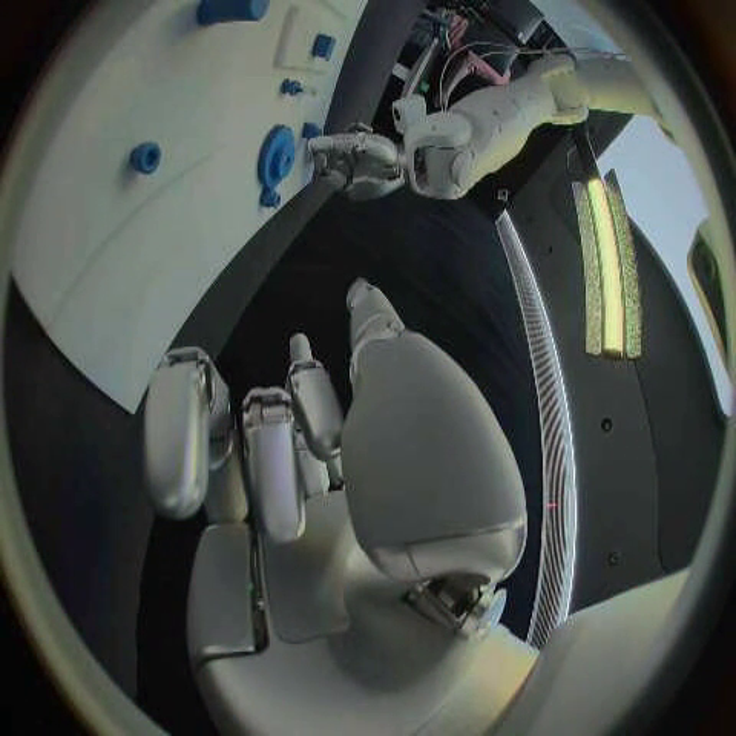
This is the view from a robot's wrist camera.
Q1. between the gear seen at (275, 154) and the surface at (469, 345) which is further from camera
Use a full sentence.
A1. Seen from the camera, of the gear seen at (275, 154) and the surface at (469, 345) the further one is the surface at (469, 345).

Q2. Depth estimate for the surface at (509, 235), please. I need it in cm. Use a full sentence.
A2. The surface at (509, 235) is at a depth of 166 cm.

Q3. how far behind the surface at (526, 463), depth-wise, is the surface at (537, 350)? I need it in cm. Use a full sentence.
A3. How much farther the surface at (537, 350) is than the surface at (526, 463) from the camera: 27 cm.

